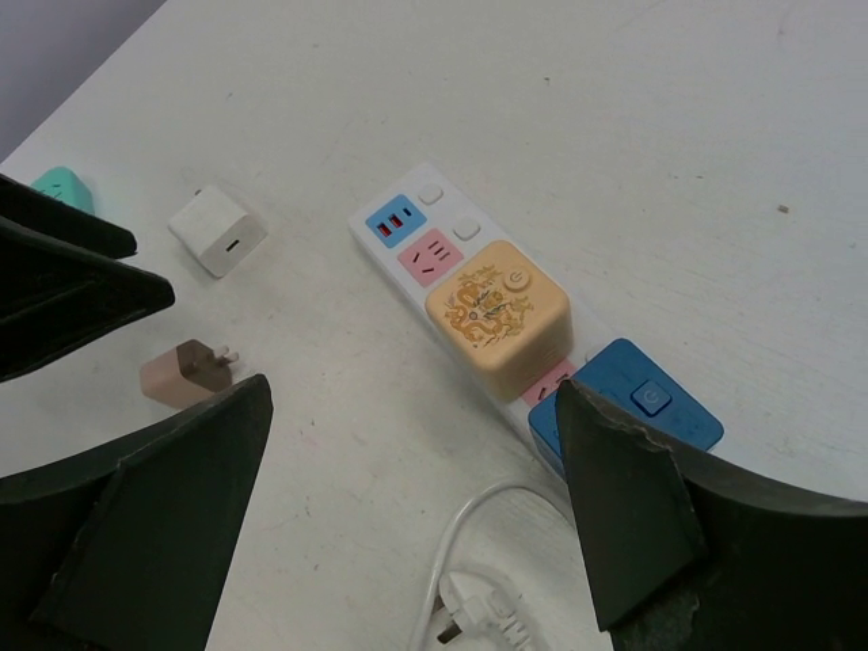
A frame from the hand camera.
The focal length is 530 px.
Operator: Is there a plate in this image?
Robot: no
